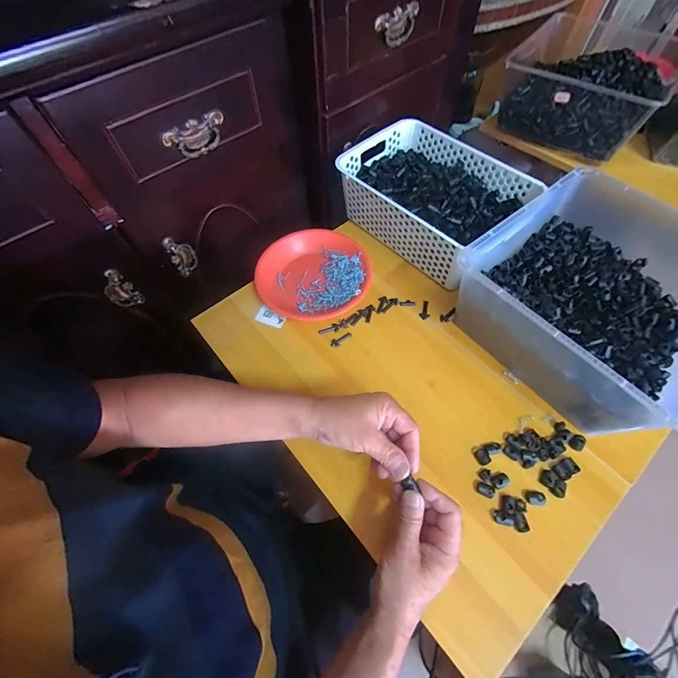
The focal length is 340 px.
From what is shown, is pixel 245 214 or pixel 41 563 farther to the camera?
pixel 245 214

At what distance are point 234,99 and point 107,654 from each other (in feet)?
1.896

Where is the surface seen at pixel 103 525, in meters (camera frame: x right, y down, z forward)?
(-0.176, 0.139, 0.251)

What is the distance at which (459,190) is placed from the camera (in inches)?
23.23

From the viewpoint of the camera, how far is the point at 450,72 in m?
0.690

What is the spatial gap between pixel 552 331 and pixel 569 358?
0.200ft

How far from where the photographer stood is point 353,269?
0.579m

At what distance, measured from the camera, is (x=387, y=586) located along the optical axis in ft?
1.048

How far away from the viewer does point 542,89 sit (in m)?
0.784

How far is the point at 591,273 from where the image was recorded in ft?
1.765

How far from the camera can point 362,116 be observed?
615 mm

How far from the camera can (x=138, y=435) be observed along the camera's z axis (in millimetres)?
381

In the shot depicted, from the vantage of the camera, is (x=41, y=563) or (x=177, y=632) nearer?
(x=41, y=563)

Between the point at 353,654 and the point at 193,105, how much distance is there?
64.7 centimetres

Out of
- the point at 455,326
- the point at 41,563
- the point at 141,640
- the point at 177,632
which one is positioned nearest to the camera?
the point at 41,563

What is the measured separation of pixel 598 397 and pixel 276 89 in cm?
62.9

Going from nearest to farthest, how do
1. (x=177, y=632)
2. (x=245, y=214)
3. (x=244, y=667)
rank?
1. (x=177, y=632)
2. (x=244, y=667)
3. (x=245, y=214)

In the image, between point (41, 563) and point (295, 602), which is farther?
point (295, 602)

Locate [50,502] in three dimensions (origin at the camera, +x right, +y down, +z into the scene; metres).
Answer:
(-0.196, 0.111, 0.228)

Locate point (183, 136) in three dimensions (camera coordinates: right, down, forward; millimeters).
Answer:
(-208, -269, 448)

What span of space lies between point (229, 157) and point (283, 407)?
0.414 m

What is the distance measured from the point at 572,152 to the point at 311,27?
0.614m

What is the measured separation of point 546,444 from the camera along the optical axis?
443 mm
